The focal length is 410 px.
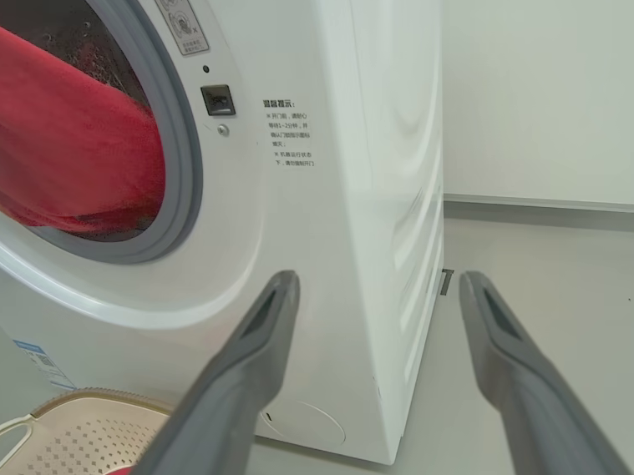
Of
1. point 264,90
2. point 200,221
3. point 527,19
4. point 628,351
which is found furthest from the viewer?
point 527,19

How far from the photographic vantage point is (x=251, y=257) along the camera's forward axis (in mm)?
378

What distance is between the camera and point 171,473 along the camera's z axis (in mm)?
60

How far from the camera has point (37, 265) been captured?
0.542 meters

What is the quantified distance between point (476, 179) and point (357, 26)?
0.718 meters

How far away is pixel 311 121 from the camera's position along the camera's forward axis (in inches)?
11.22

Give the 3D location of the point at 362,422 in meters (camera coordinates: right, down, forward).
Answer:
(0.051, 0.220, 0.465)

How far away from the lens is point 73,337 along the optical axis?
582 mm

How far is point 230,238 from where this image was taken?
39.6cm

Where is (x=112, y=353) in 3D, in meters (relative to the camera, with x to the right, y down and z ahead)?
(-0.278, 0.158, 0.568)

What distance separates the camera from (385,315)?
1.379ft

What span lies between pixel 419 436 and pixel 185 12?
1.850 feet

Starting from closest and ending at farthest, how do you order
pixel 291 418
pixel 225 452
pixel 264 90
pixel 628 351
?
1. pixel 225 452
2. pixel 264 90
3. pixel 291 418
4. pixel 628 351

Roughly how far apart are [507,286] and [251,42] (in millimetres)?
713

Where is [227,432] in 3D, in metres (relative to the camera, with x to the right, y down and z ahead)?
(-0.015, 0.032, 0.067)

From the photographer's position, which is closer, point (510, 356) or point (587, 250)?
point (510, 356)

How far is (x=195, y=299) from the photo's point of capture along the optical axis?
0.464m

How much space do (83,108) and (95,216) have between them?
0.123 meters

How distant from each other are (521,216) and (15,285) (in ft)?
3.368

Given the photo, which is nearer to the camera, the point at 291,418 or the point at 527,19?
the point at 291,418

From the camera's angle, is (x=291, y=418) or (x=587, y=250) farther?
(x=587, y=250)

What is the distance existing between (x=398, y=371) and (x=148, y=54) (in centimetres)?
40.7

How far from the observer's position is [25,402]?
0.743m
